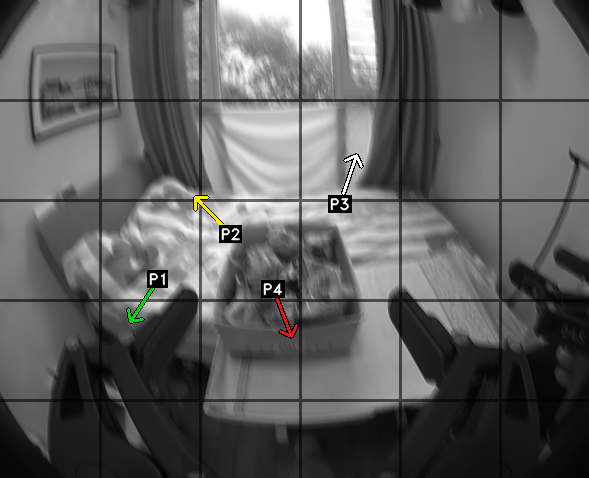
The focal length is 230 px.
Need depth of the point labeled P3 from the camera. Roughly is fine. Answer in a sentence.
The distance between the lens and the point labeled P3 is 163 centimetres.

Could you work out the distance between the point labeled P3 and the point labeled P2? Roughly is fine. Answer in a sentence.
From the point labeled P3 to the point labeled P2 it is 121 centimetres.

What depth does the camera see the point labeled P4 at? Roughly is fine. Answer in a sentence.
Measured from the camera, the point labeled P4 is 36 centimetres away.

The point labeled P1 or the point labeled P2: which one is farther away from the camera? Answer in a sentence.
Seen from the camera, of the point labeled P1 and the point labeled P2 the further one is the point labeled P2.

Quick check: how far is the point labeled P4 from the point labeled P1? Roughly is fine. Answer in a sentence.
The 3D distance between the point labeled P4 and the point labeled P1 comes to 69 centimetres.

